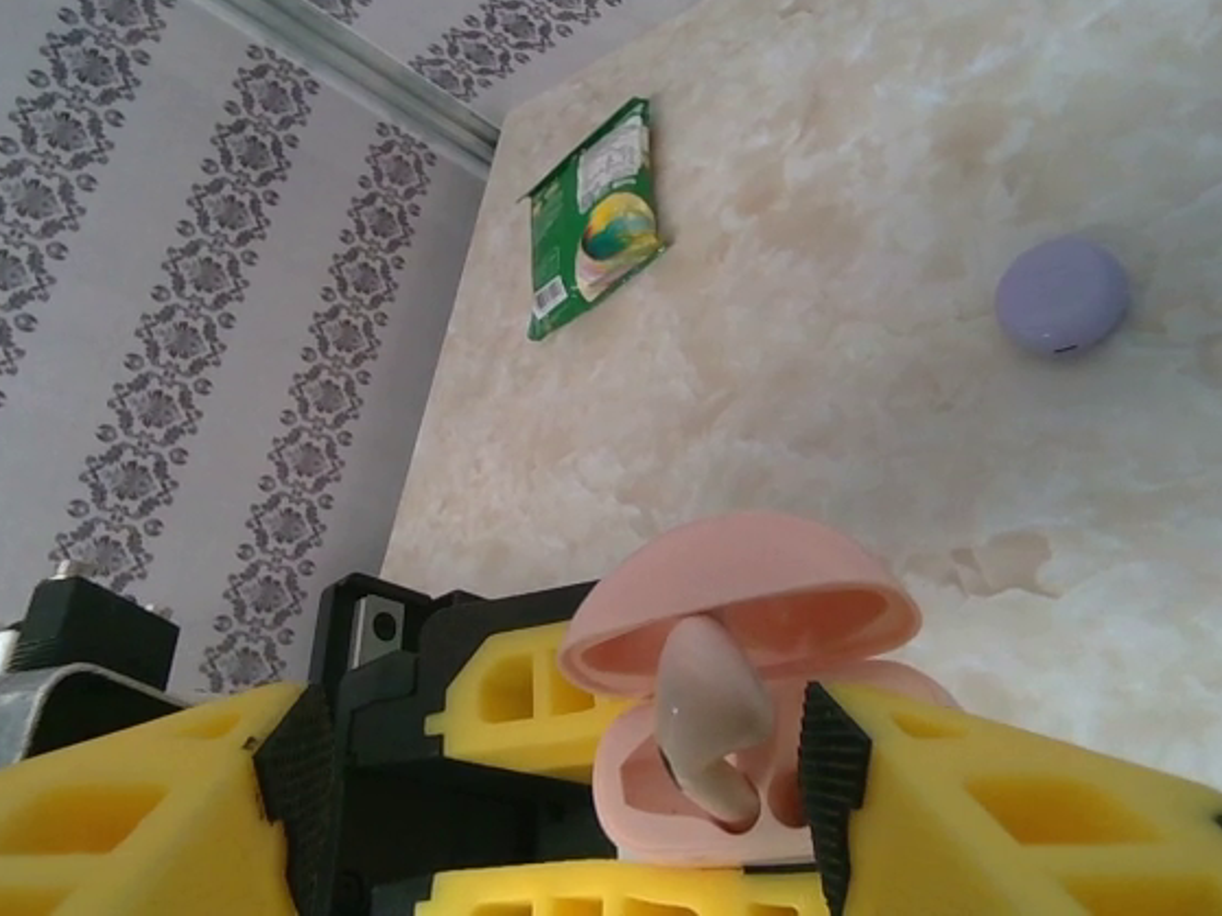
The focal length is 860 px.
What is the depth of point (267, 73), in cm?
76.7
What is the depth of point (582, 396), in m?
0.602
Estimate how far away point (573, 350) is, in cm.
62.8
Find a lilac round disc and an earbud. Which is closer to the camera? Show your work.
Lilac round disc: at (1065, 294), depth: about 34.4 cm
Earbud: at (715, 713), depth: about 9.6 cm
Depths: 9.6 < 34.4
Answer: earbud
